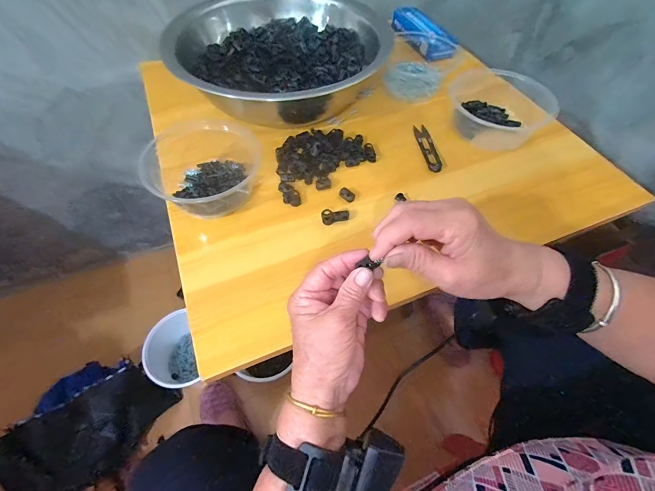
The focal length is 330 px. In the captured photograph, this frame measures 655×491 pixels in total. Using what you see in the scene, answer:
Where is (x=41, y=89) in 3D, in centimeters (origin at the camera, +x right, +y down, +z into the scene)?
(-50.3, -27.5, 58.2)

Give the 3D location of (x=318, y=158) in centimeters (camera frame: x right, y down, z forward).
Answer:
(-1.3, -11.9, 45.3)

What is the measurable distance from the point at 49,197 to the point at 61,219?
0.250 ft

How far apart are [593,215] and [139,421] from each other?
0.898m

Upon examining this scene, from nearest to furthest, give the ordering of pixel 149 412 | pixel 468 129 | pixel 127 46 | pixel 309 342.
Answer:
1. pixel 309 342
2. pixel 468 129
3. pixel 127 46
4. pixel 149 412

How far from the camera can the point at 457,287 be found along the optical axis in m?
0.238

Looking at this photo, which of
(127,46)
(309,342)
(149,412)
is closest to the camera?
(309,342)

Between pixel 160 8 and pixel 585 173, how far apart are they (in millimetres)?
705

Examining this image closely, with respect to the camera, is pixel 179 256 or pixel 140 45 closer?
pixel 179 256

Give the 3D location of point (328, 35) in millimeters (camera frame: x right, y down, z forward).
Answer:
(2, -366, 572)

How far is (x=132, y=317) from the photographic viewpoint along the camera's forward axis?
96.7 cm

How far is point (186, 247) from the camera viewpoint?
0.374 metres

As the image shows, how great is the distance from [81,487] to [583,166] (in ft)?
3.392

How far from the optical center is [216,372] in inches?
12.33

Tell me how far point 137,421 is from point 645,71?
4.038 ft

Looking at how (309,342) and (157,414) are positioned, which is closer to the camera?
(309,342)

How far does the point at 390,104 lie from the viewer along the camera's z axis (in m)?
0.538

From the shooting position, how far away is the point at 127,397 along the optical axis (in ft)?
2.296

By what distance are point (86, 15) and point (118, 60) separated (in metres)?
0.072

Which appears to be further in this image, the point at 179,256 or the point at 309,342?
the point at 179,256

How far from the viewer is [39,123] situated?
618mm

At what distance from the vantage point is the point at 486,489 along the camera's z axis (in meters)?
0.254

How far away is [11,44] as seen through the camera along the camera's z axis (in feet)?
1.718
